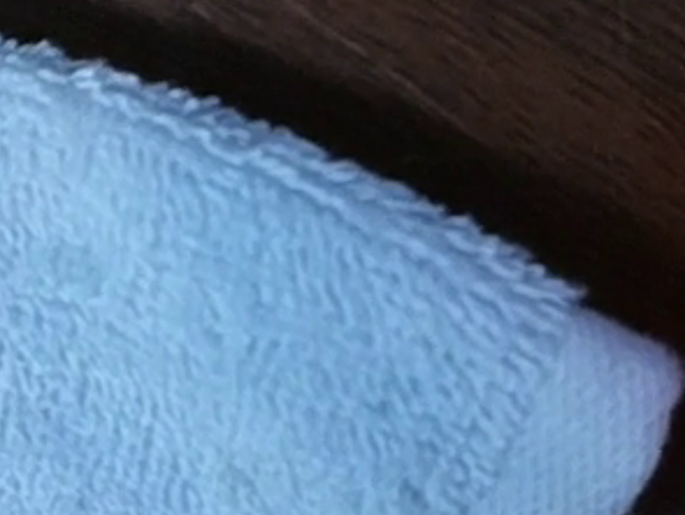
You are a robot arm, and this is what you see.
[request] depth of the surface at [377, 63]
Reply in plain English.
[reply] Roughly 0.069 meters.
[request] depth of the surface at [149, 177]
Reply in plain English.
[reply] Maybe 0.069 meters.
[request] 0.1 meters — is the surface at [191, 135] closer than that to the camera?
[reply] Yep.
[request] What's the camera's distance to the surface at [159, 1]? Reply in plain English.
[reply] Its depth is about 0.071 meters.
